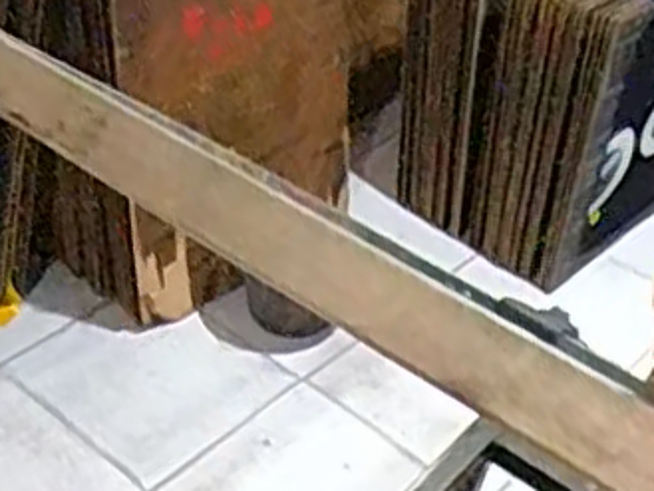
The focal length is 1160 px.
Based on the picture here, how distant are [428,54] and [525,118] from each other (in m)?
0.284

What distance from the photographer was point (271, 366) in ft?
7.117

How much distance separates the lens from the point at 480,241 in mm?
2519

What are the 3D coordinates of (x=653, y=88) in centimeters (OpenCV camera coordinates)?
(65.1, -31.6, 247.2)

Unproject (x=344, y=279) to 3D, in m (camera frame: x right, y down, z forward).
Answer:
(0.006, 0.013, 0.458)

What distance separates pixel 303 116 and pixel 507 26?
459 mm

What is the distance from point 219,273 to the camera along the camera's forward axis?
7.454ft

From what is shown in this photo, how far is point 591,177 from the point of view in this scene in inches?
96.03

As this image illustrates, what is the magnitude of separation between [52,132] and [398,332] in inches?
7.22

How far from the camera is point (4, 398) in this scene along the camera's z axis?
202.7cm

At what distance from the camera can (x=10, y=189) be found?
81.18 inches

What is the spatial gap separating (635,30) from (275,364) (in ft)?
3.013

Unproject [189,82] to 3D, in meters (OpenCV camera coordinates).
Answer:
(-0.244, -0.285, 2.031)

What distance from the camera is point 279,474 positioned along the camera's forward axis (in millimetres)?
1991

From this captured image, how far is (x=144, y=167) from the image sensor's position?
497 millimetres

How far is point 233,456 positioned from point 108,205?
1.682 feet

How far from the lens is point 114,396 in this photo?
2.070 meters

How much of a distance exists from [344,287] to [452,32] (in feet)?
6.849
